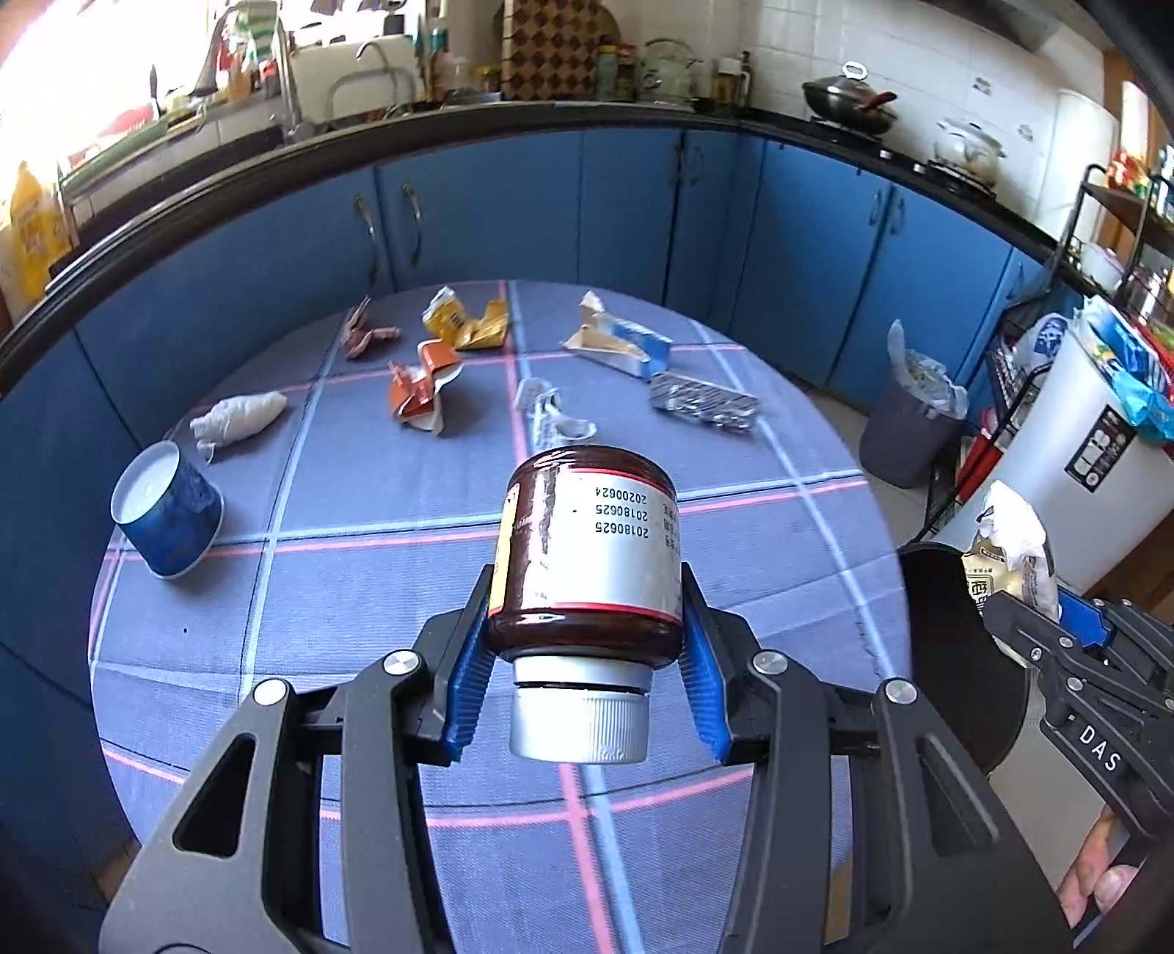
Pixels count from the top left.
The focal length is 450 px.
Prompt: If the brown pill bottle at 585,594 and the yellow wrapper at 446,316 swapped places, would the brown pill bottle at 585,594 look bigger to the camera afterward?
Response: no

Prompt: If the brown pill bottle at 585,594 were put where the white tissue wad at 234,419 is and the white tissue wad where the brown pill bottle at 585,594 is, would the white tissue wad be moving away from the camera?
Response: no

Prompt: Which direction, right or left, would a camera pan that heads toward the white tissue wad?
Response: left

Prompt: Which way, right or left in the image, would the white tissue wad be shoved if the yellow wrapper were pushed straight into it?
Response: left

